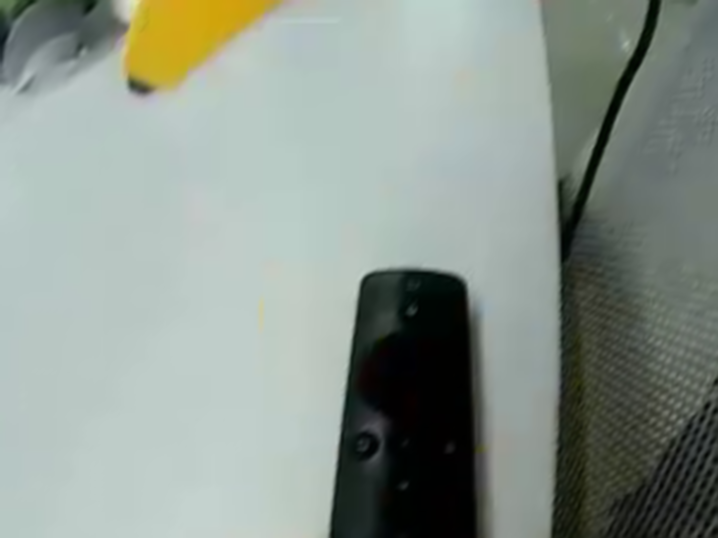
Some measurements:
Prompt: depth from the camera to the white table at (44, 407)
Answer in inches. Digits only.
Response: 6

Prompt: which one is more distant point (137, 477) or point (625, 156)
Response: point (625, 156)

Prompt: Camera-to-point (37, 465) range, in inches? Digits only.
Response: 6

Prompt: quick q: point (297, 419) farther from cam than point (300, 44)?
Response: no

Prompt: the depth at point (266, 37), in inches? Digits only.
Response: 17

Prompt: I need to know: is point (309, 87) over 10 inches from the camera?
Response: yes

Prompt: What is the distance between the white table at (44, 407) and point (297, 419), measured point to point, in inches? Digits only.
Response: 4

